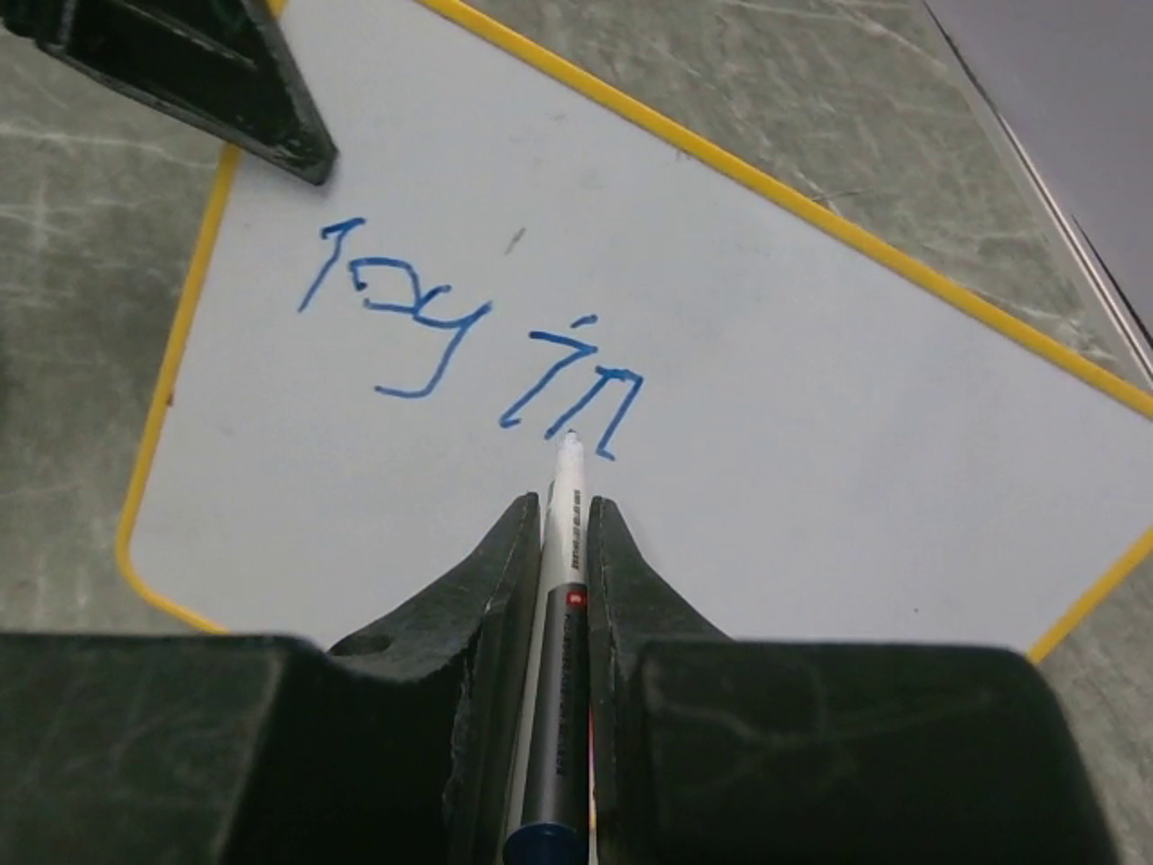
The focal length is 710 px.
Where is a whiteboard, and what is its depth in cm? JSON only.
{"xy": [851, 455], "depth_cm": 26.1}
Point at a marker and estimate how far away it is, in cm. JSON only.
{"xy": [550, 833], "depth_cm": 7.9}
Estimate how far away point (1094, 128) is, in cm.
51.4
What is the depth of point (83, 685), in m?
0.033
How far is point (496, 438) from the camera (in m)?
0.274
